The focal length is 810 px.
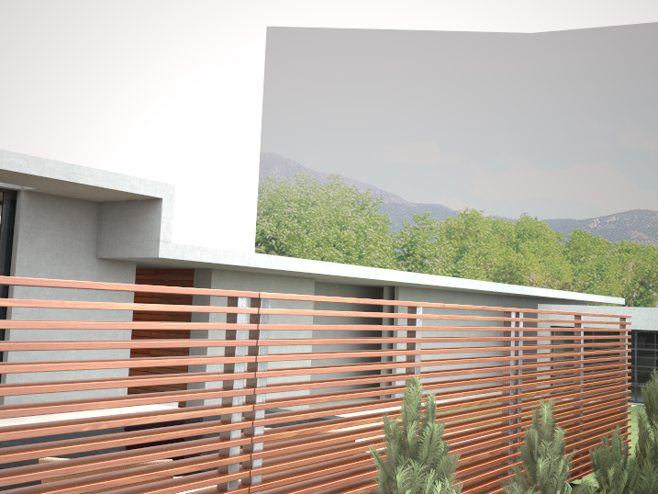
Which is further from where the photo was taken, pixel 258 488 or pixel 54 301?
pixel 258 488

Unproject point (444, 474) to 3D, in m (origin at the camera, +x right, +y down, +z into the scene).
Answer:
(0.59, 1.16, 4.18)

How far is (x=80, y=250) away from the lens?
43.3 ft

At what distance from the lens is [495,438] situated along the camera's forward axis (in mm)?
6948

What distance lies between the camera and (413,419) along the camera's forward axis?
4.24m

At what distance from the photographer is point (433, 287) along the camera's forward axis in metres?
21.8

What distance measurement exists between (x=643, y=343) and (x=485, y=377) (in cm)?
1842

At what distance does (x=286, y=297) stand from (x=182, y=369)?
12.9 meters

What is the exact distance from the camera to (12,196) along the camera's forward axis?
40.9 feet

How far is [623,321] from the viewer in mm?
10263

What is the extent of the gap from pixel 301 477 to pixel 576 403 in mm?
4765

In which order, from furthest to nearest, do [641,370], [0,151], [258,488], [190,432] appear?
[641,370]
[0,151]
[258,488]
[190,432]

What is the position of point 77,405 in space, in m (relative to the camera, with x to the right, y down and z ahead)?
(-1.05, 0.66, 3.46)

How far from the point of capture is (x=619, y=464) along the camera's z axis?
23.5 ft

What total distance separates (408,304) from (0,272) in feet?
28.1

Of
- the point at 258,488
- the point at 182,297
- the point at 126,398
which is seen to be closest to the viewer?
the point at 126,398

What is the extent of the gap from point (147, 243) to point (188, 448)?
9091mm

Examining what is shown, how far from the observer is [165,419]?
12.7 ft

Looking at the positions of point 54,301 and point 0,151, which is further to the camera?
point 0,151

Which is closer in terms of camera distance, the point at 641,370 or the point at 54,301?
the point at 54,301

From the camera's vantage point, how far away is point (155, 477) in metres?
3.81

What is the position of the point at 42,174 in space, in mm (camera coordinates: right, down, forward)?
(-3821, -964, 10920)

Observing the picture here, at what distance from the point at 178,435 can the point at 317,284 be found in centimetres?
1700
